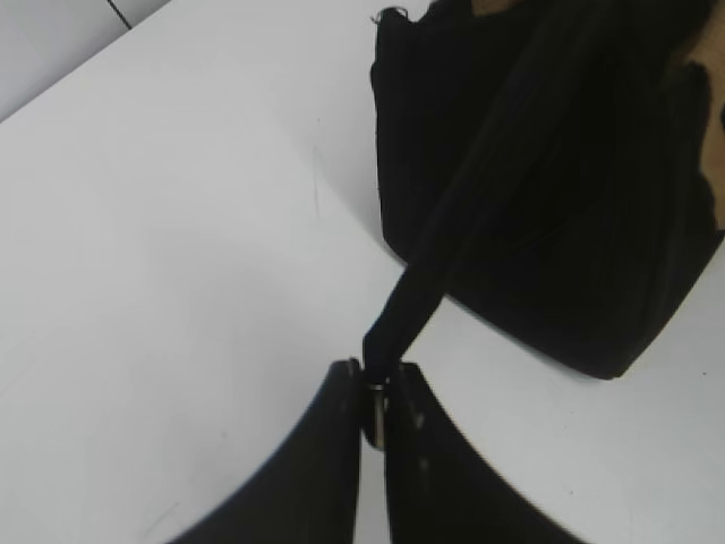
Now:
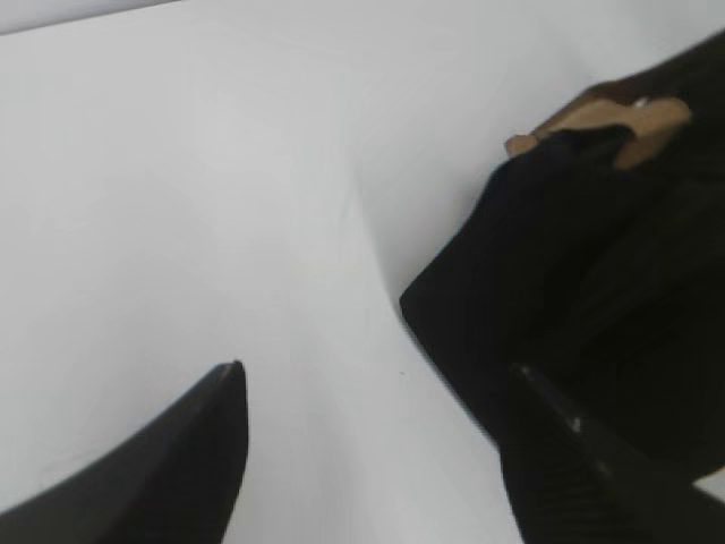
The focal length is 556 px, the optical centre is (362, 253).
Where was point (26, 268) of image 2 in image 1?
[63, 342]
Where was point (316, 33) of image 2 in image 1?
[248, 23]
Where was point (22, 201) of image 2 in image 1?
[38, 283]
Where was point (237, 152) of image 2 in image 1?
[213, 165]
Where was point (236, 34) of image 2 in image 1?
[174, 55]
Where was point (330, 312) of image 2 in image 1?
[349, 283]
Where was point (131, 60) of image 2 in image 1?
[89, 117]
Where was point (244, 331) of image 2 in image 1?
[275, 330]
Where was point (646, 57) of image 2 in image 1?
out of view
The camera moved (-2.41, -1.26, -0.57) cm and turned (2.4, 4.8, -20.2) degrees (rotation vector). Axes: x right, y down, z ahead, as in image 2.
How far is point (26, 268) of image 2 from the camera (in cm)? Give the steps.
Same point in image 1: (63, 342)
Lens distortion: small
Without the rotation = (63, 342) rotated by (-2.4, -4.8, 20.2) degrees = (-18, 247)
Parallax in x = -18 − 26 = -44 px
Pixels from centre = -18 − 362 = -380 px
Depth = (focal length × move right − pixels from centre × move ahead) ÷ parallax = (556 × (-2.41) − (-380) × (-0.57)) ÷ (-44) = (-1339.96 − 216.6) ÷ (-44) = -1556.56 ÷ (-44) = 35.4 cm
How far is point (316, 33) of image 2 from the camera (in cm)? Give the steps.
Same point in image 1: (248, 23)
Lens distortion: small
Without the rotation = (248, 23) rotated by (-2.4, -4.8, 20.2) degrees = (285, 13)
Parallax in x = 285 − 316 = -31 px
Pixels from centre = 285 − 362 = -77 px
Depth = (focal length × move right − pixels from centre × move ahead) ÷ parallax = (556 × (-2.41) − (-77) × (-0.57)) ÷ (-31) = (-1339.96 − 43.89) ÷ (-31) = -1383.85 ÷ (-31) = 44.6 cm
